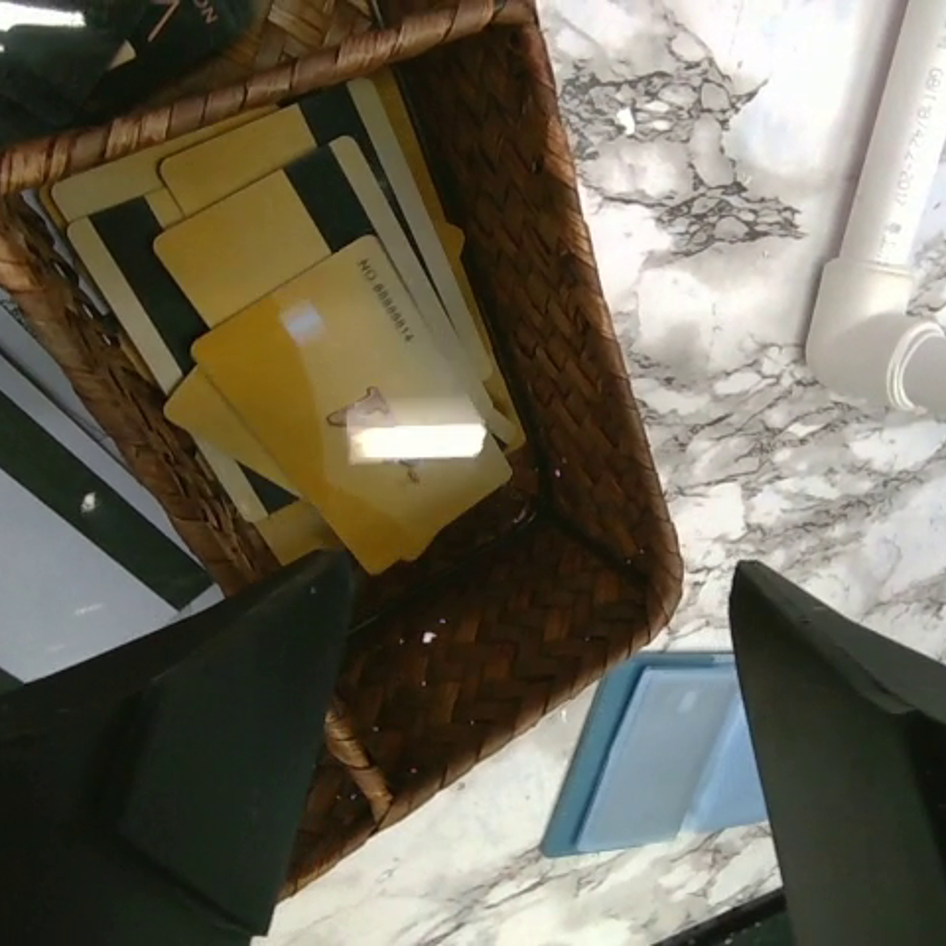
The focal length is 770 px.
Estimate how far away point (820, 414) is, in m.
0.337
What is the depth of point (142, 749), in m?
0.080
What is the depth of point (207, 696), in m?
0.094
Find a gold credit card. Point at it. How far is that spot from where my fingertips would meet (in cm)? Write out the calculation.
Where the fingertips would meet: pixel (531, 580), depth ≈ 14.9 cm
Gold credit card: pixel (330, 359), depth ≈ 20.4 cm
Ahead = object depth - fingertip depth = 20.4 - 14.9 = 5.5 cm
Right of the fingertips ≈ -5.6 cm
Down from the fingertips ≈ -5.1 cm
Total distance = √(ahead² + right² + down²) = √(5.5² + (-5.6)² + (-5.1)²) = 9.4 cm
